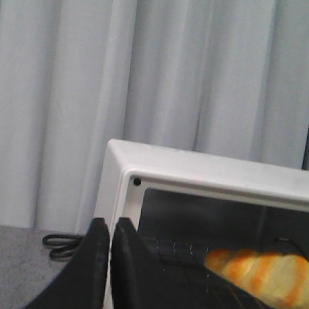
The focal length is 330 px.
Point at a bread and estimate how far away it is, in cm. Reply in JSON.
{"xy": [270, 283], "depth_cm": 34.8}
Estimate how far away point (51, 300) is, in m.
0.066
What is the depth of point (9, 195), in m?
0.616
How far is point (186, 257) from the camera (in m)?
0.515
